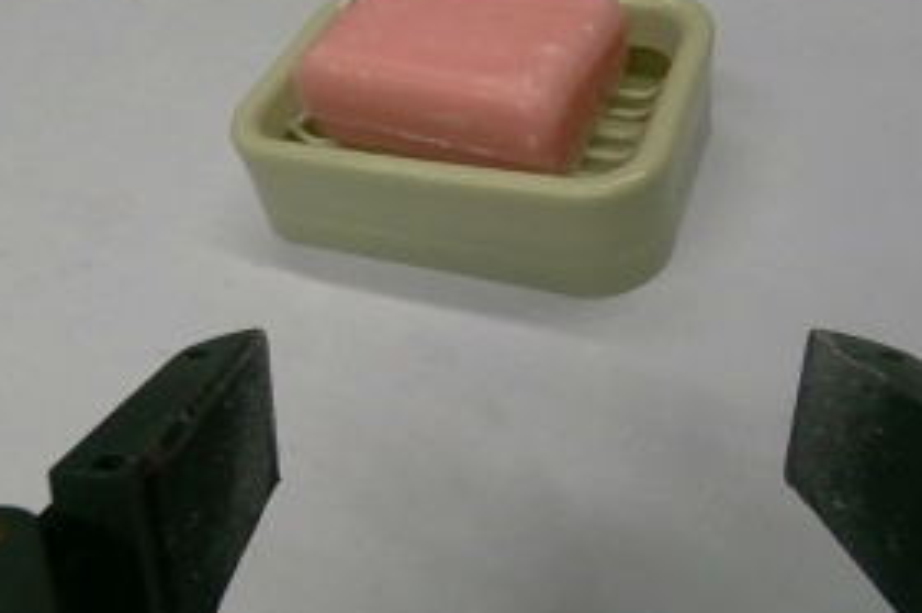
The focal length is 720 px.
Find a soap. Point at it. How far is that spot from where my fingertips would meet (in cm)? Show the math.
Where the fingertips would meet: at (529, 387), depth ~ 11.2 cm
Soap: at (469, 60), depth ~ 17.4 cm
Forward = object depth - fingertip depth = 17.4 - 11.2 = 6.2 cm
Right of the fingertips ~ -1.0 cm
Down from the fingertips ~ -7.6 cm
Distance = sqrt(forward**2 + right**2 + down**2) = sqrt(6.2**2 + (-1.0)**2 + (-7.6)**2) = 9.9 cm
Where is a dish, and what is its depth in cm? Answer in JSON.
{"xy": [485, 225], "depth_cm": 17.6}
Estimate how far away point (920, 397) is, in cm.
7.8
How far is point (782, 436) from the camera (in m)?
0.15
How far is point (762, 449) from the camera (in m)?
0.15
